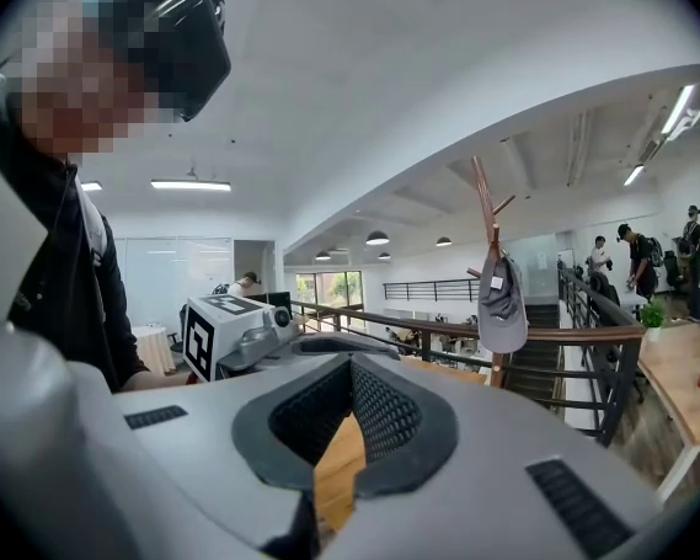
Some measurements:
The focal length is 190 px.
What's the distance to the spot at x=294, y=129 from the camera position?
approximately 2.39 meters
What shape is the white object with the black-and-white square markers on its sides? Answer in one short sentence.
It is shaped like a box.
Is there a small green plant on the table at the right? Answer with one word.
Yes
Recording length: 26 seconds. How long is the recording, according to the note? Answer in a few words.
26 seconds
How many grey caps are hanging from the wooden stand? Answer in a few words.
One grey cap
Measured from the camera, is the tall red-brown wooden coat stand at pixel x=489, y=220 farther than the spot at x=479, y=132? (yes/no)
no
